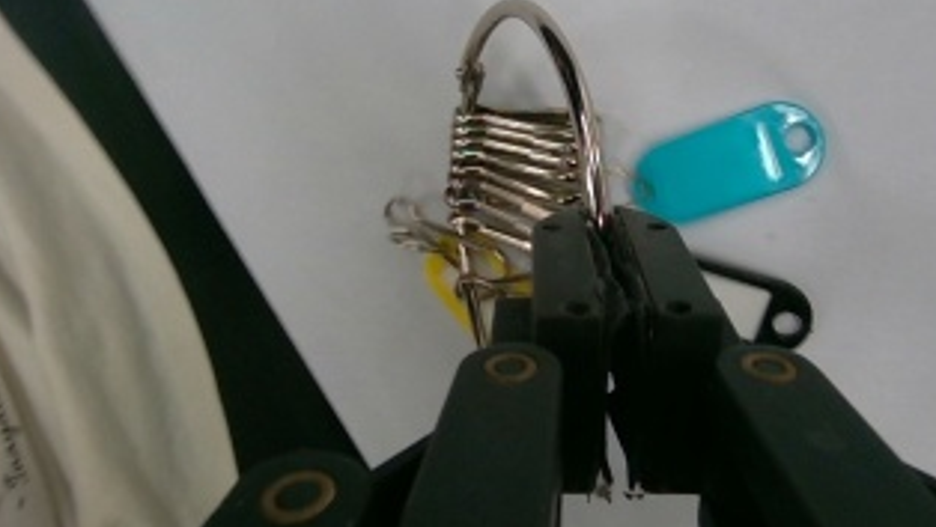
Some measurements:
How wide does the turquoise tag at (728, 162) measure? Give it in centimetres.
2.1
Not the pixel distance, the real one: how far is the yellow tag at (445, 284) from the black tag at (770, 308)? Give it in centimetres.
8.9
